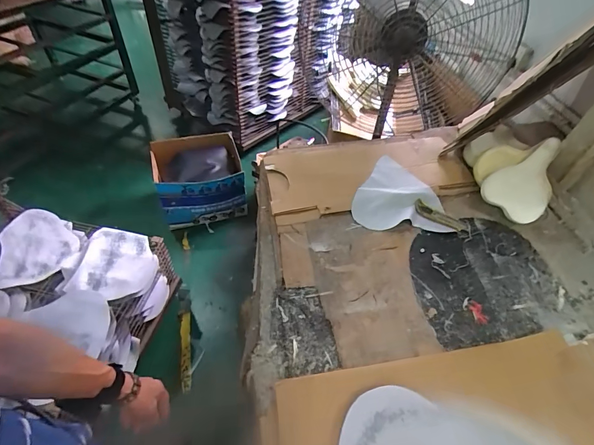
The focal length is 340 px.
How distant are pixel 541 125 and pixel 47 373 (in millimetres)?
1647

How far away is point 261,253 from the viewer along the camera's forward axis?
0.937 meters

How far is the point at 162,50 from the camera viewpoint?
2424 millimetres

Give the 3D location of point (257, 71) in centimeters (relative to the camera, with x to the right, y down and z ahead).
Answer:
(-24.1, -92.8, 211.6)

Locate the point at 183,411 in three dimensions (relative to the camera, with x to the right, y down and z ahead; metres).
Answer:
(-0.399, 0.668, 1.223)

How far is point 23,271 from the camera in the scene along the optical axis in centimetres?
125.0

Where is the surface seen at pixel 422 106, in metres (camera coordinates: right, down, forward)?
(0.488, -0.450, 1.313)

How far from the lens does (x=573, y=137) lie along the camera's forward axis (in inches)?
36.71

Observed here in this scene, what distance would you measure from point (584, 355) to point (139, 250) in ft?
4.514

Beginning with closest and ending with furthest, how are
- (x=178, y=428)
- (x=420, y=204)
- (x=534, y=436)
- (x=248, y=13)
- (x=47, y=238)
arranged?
1. (x=534, y=436)
2. (x=420, y=204)
3. (x=178, y=428)
4. (x=47, y=238)
5. (x=248, y=13)

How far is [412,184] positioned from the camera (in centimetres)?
100.5

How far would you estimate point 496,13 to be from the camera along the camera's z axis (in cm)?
99.0

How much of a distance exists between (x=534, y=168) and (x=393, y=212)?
15.23 inches

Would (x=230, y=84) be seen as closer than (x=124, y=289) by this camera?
No

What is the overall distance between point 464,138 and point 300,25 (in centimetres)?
157.6

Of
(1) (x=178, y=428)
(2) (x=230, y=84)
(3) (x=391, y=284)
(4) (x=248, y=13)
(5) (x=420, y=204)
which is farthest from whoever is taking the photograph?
(2) (x=230, y=84)

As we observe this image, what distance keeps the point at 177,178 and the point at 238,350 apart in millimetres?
1018

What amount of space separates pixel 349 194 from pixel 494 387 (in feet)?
2.092

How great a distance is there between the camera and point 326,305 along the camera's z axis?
789 millimetres

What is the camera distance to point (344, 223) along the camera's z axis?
93.6 cm

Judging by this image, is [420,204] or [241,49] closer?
[420,204]

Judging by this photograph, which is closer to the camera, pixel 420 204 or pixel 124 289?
pixel 420 204

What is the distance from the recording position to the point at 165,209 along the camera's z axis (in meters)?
1.830
